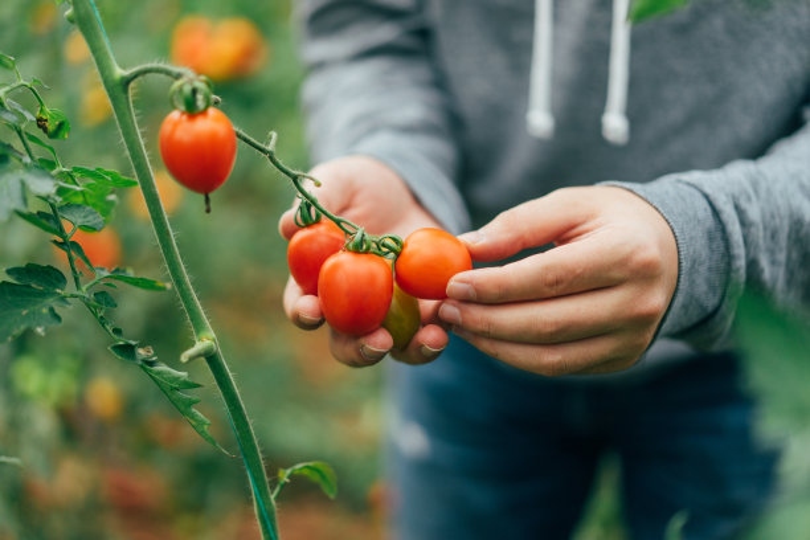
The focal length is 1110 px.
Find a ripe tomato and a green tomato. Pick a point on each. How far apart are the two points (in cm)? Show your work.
Ripe tomato: pixel (199, 148), depth ≈ 48.0 cm
Green tomato: pixel (403, 318), depth ≈ 57.7 cm
Offset in the image plane ≈ 11.7 cm
Depth offset = 57.7 − 48.0 = 9.7 cm
Distance = √(offset in the image plane² + depth offset²) = √(11.7² + 9.7²) = 15.2 cm
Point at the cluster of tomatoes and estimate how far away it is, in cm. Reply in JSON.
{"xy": [326, 242], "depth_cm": 56.3}
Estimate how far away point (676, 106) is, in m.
0.754
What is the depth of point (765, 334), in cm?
35.6
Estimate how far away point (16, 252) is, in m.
0.822
